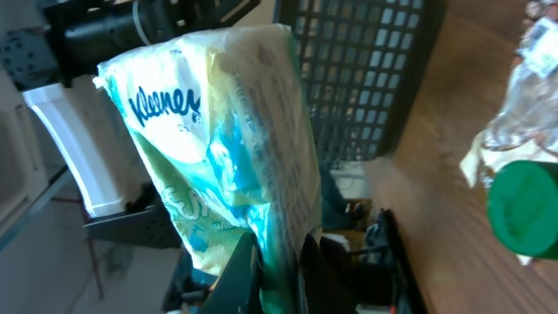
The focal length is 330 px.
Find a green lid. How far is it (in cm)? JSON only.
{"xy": [541, 207], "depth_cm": 20.8}
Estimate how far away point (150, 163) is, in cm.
9.7
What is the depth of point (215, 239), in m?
0.103
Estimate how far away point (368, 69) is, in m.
0.569
